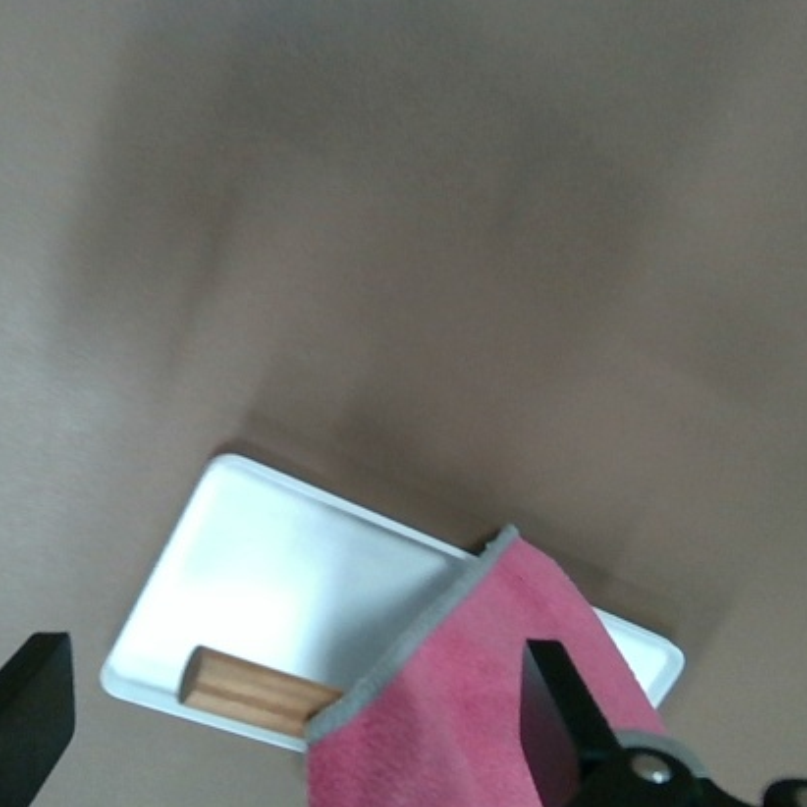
Input: gap between jaw tips and the white tray at x=277, y=574?
A. 3 cm B. 4 cm C. 7 cm D. 13 cm
Output: D
Input: Before approaching the cloth at x=417, y=770, how far must I move horizontally and vertically to be lined up?
A. 3 cm left and 4 cm up B. 3 cm left and 4 cm down C. 3 cm right and 4 cm up D. 3 cm right and 4 cm down
Output: D
Input: whats the distance gripper tips -> the wooden stick at x=238, y=690
A. 22 cm B. 14 cm
Output: B
Input: How far must the jaws travel forward to reach the level of the cloth at x=417, y=770 in centimeters?
Output: 3 cm.
